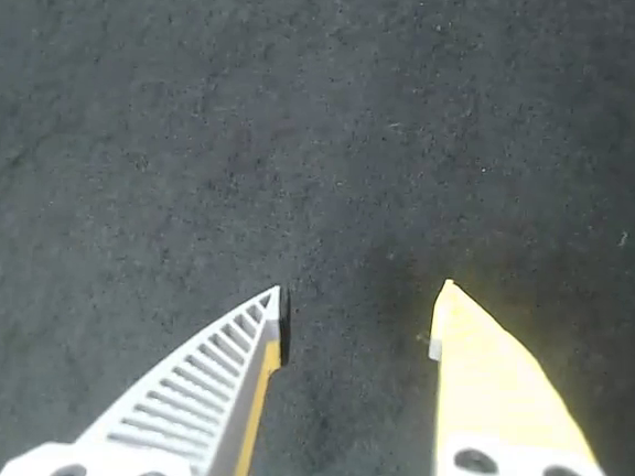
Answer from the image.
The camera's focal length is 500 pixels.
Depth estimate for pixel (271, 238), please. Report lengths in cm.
16.3 cm
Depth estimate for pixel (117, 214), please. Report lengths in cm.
16.7 cm
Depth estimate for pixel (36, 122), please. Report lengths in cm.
17.0 cm
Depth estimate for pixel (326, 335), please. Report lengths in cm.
16.2 cm
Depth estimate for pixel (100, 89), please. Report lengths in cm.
16.8 cm
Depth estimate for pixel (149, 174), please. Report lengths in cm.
16.6 cm
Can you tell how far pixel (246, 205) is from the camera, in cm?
16.4 cm
